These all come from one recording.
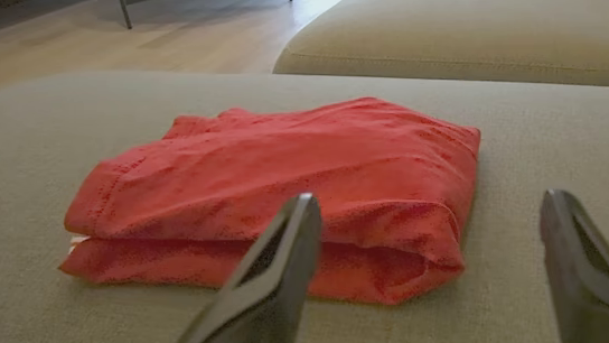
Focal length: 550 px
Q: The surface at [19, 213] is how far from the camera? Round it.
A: 41 centimeters
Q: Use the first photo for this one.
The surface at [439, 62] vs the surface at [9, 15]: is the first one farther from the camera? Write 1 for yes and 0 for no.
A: 0
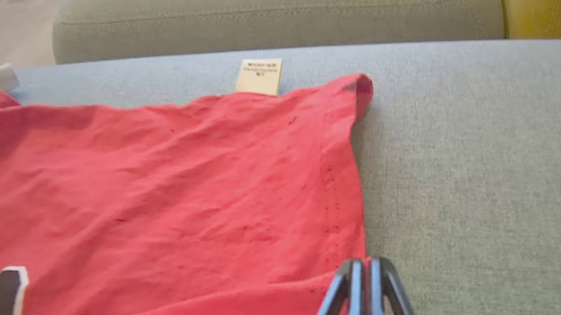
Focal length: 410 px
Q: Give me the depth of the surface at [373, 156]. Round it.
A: 23 centimeters
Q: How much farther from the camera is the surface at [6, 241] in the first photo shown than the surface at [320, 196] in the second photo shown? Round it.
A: 20 centimeters
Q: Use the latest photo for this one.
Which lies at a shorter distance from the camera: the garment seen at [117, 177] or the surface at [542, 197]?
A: the surface at [542, 197]
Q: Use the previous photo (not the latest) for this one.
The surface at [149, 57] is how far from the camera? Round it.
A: 195 centimeters
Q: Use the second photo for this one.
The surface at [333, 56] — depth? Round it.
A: 31 centimeters
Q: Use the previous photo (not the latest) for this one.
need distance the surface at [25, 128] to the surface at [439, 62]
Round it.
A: 48 centimeters
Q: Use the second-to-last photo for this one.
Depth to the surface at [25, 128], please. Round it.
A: 54 centimeters
